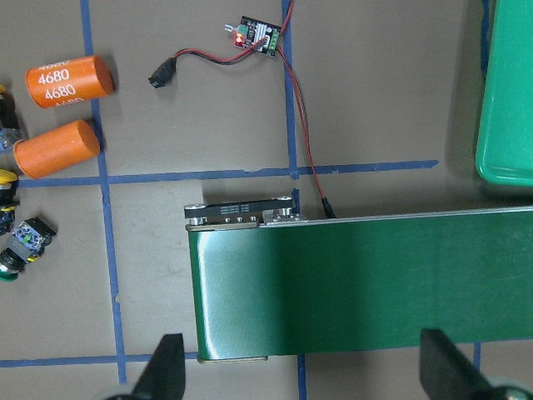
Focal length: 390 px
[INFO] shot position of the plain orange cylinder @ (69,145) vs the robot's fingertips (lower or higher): higher
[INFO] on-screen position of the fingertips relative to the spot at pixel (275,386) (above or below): above
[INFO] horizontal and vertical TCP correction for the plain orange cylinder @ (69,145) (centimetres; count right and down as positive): -24.3, -8.9
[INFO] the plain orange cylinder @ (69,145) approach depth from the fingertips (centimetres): 29.2
